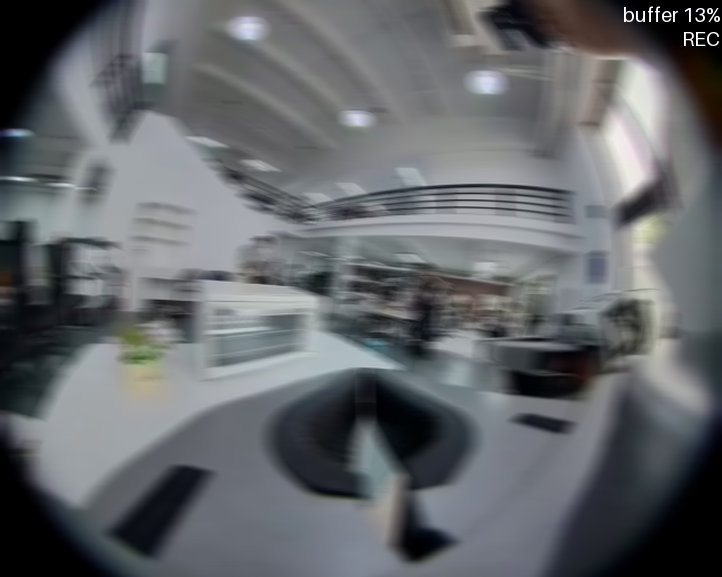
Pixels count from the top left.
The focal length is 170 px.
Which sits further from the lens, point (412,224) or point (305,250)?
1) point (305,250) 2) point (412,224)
1
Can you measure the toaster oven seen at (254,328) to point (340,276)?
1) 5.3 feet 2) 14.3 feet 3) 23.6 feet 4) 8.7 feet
2
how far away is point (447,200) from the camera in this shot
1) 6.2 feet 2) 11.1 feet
2
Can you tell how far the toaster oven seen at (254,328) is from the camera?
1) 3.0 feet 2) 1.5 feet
2
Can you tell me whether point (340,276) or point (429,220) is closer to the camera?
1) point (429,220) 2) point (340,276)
1
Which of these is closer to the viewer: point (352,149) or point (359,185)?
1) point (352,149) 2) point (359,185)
1
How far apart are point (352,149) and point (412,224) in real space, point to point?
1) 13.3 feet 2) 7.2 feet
1
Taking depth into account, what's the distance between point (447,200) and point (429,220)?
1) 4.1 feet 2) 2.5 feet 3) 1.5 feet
2
